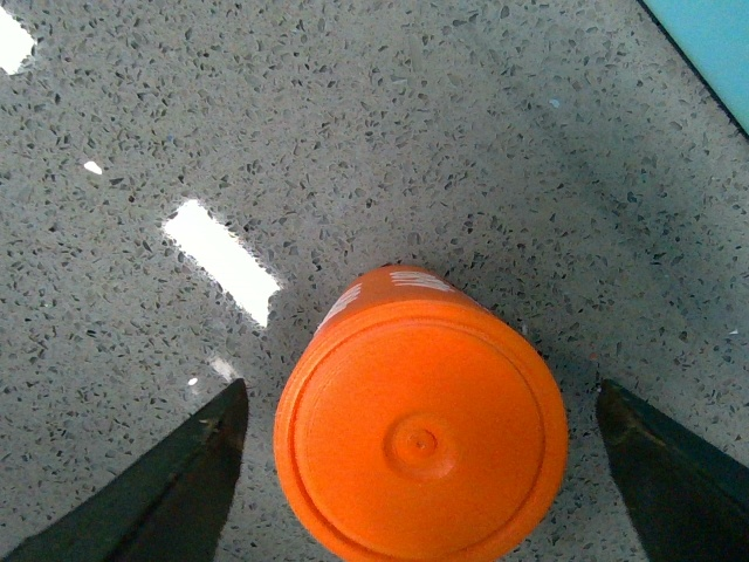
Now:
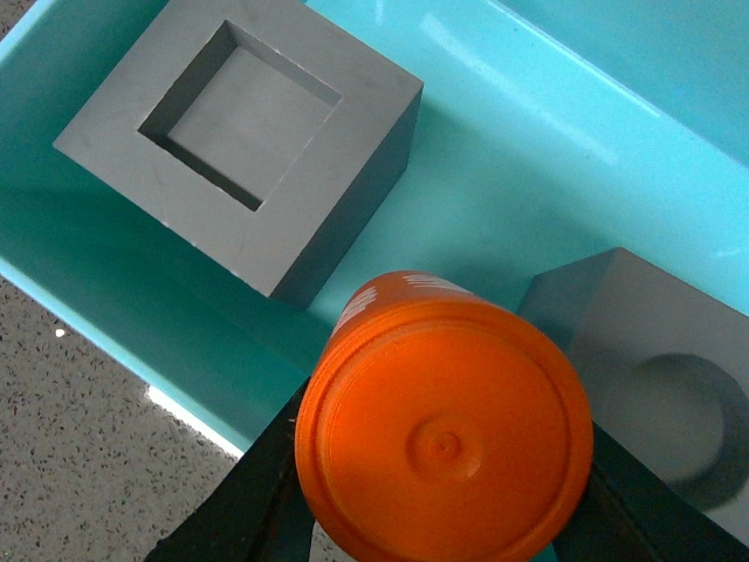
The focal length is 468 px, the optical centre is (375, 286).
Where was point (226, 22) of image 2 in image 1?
out of view
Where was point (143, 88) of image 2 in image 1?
out of view
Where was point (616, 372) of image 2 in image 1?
out of view
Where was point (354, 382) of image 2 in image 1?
moved
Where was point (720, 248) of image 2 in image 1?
out of view
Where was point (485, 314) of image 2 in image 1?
moved
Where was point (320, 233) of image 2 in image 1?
out of view
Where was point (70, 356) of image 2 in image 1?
out of view
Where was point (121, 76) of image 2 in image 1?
out of view
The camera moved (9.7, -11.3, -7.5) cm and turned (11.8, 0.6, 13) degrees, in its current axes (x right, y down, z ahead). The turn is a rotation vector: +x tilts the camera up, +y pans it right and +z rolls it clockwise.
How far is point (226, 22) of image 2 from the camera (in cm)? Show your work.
Match in image 1: out of view, so can't triangulate
Depth ≈ 16.1 cm
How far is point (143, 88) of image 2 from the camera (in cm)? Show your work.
Match in image 1: out of view, so can't triangulate
Depth ≈ 15.6 cm
